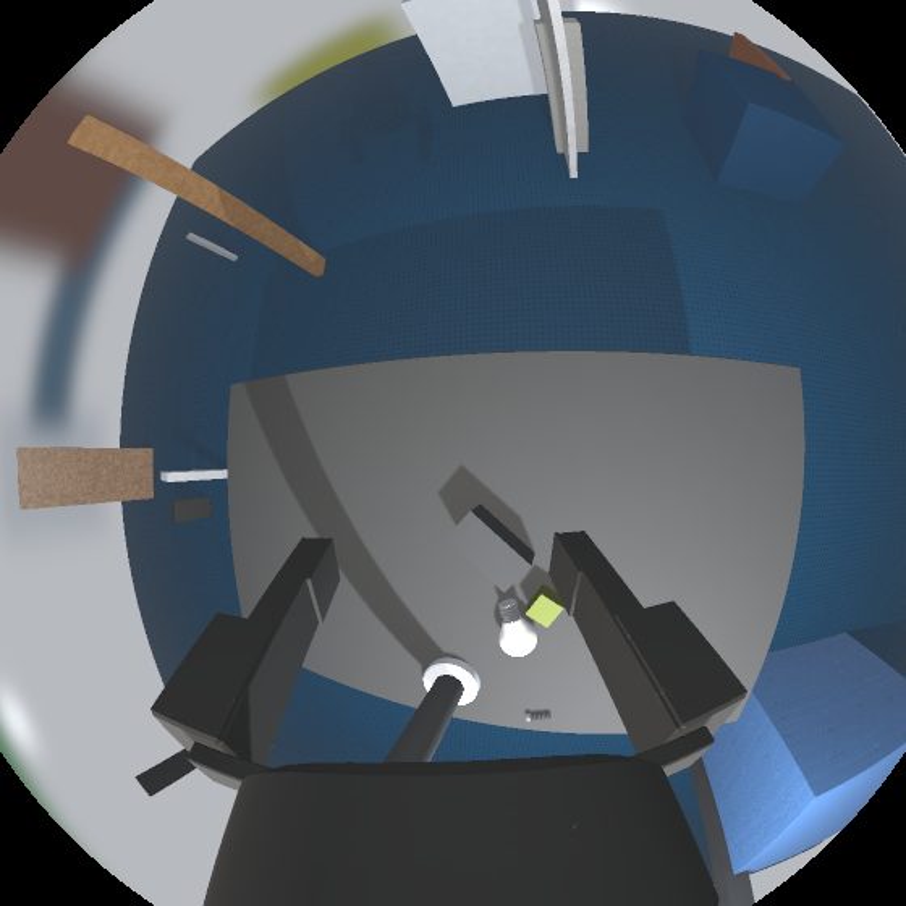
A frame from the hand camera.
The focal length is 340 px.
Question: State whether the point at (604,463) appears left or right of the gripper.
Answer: right

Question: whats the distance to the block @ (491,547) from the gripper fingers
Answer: 263 mm

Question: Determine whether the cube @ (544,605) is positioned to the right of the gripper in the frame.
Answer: yes

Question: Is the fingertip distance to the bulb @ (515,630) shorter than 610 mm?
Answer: yes

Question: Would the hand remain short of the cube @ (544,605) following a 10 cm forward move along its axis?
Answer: yes

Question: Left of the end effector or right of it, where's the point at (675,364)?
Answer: right

